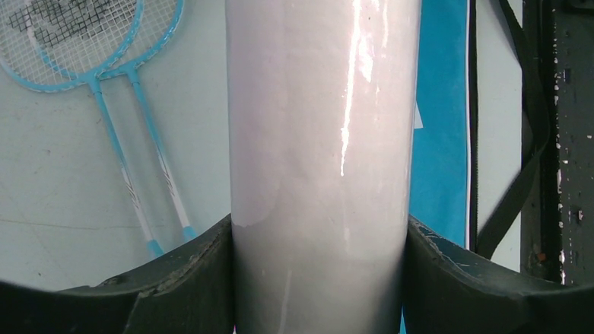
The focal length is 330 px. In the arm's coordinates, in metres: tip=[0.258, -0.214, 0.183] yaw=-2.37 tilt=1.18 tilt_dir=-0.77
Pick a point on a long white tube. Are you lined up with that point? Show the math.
Long white tube: at (323, 49)
Going straight down, the gripper lands at: (320, 216)
Offset right in the image ≈ 0.007 m
Offset up in the image ≈ 0.028 m
Image right, in the arm's axes = (cos(yaw), sin(yaw)) = (cos(-2.37), sin(-2.37)) = (-0.717, -0.697)
Image up, in the arm's axes = (-sin(yaw), cos(yaw)) = (0.697, -0.717)
Move = offset right * image right + offset up * image up = 0.007 * (-0.717, -0.697) + 0.028 * (0.697, -0.717) = (0.014, -0.025) m
Goal = tip + move = (0.258, -0.214) + (0.014, -0.025) = (0.272, -0.239) m
Length of the move = sqrt(0.014^2 + (-0.025)^2) = 0.029 m
Lined up (within 0.02 m)? 0.029 >= 0.02, so no
